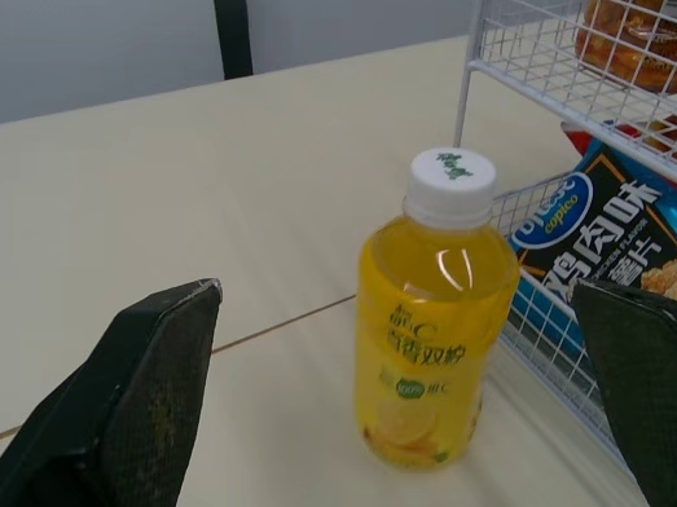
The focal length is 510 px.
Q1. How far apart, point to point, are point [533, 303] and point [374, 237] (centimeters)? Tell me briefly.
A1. Between point [533, 303] and point [374, 237], the distance is 13 cm.

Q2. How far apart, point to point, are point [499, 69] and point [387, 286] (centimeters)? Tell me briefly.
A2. Between point [499, 69] and point [387, 286], the distance is 13 cm.

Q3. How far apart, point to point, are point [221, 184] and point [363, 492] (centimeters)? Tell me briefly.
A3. Between point [221, 184] and point [363, 492], the distance is 27 cm.

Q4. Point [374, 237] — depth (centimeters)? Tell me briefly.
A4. Point [374, 237] has a depth from the camera of 20 cm.

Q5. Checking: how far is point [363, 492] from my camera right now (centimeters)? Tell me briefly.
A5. Point [363, 492] has a depth from the camera of 23 cm.

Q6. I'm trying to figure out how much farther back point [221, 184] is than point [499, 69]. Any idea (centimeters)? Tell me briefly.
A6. Subtracting the depth of point [499, 69] from that of point [221, 184] gives 18 cm.

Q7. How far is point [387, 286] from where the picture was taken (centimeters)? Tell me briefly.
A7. The camera is separated from point [387, 286] by 18 cm.

